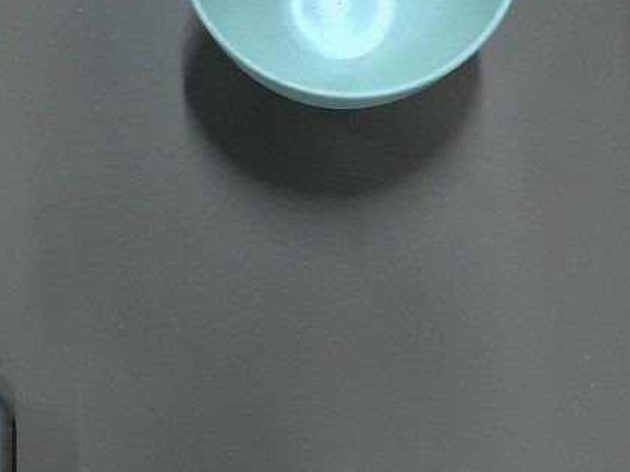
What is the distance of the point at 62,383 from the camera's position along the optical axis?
11.53 inches

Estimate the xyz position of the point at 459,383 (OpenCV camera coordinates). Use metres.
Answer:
(0.062, 0.063, 0.300)

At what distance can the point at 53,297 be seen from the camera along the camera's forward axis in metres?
0.300

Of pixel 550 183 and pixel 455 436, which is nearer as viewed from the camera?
pixel 455 436

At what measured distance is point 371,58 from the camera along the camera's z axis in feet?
1.041

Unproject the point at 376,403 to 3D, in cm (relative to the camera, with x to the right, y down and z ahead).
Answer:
(2.6, 7.1, 29.7)

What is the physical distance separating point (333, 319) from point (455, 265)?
58mm

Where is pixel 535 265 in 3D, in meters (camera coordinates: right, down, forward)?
(0.096, 0.013, 0.311)

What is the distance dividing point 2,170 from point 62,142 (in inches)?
1.16

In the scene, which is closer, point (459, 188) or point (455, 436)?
point (455, 436)

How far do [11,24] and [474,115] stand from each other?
217 millimetres

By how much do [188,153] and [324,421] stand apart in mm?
133

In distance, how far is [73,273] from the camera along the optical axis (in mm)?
302

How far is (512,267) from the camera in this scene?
1.019 ft

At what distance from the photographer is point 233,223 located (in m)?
0.309

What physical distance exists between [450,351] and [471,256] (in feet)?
0.141

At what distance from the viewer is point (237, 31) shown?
0.965ft

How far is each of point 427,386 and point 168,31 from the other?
7.81 inches

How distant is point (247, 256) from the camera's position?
1.006ft

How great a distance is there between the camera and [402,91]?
0.866 ft
